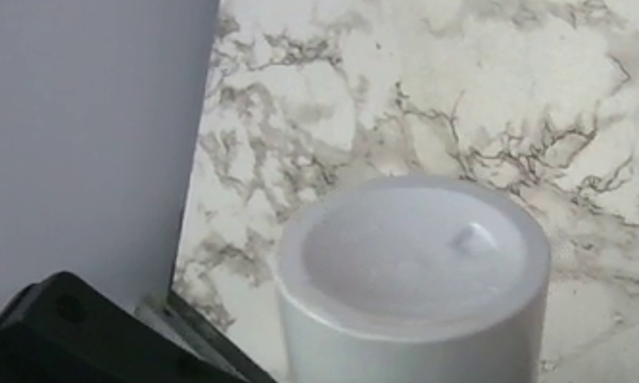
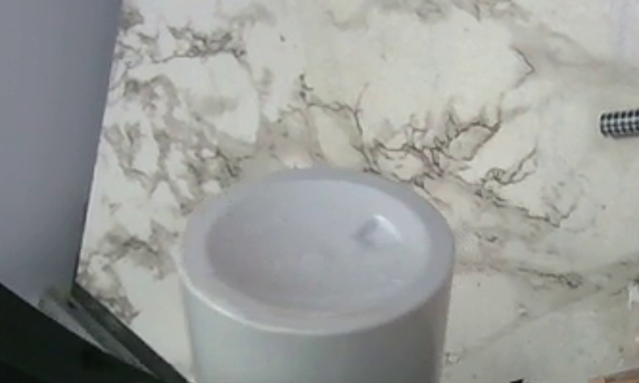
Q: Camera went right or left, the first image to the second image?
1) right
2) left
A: 1)
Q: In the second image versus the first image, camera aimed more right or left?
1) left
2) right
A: 2)
